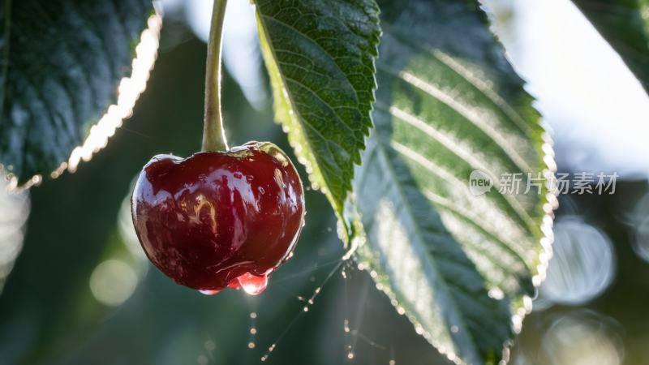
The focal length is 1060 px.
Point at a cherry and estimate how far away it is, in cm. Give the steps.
Position in the image: (219, 215)
Endpoints: (135, 225), (303, 205)
Size in the image = sqrt((303 - 135)^2 + (225 - 205)^2) = 169 px
True size ≈ 2.3 cm
Depth = focal length * true size / size in the image = 1060 * 2.3 / 169 = 14.4 cm
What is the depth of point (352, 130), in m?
0.14
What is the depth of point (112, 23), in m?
0.14
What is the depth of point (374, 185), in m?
0.17
